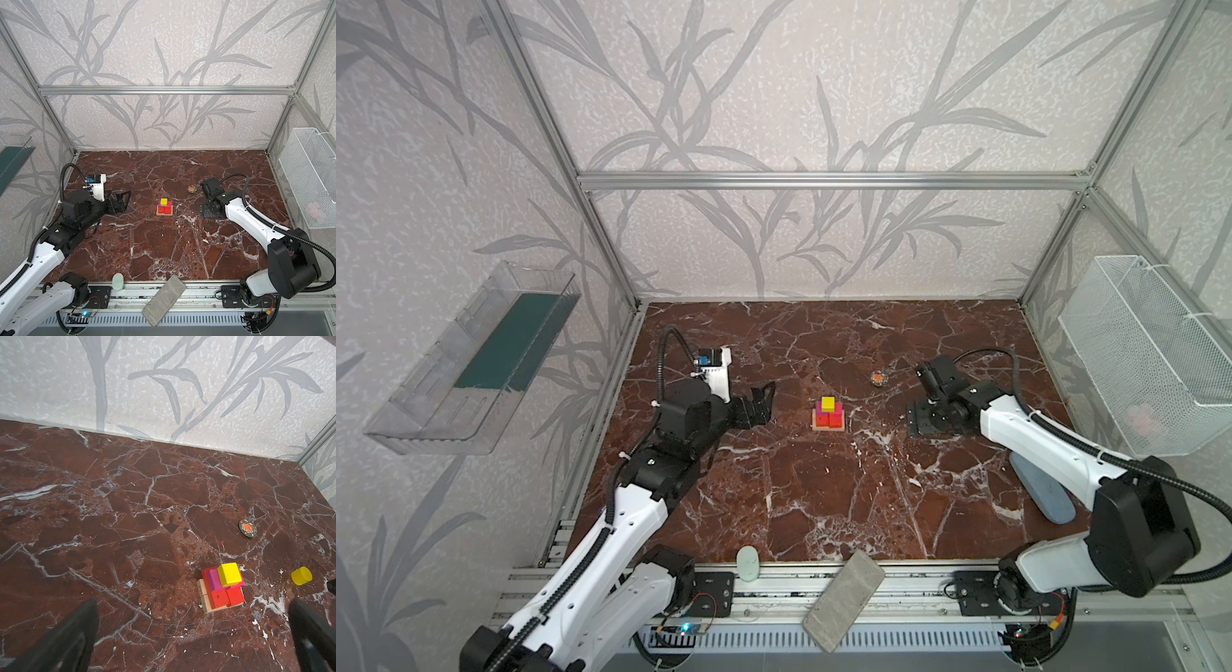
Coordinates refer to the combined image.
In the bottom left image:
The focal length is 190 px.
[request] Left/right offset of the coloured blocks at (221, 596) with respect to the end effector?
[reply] 4.6 centimetres to the right
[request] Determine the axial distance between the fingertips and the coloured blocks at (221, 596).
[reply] around 15.4 centimetres
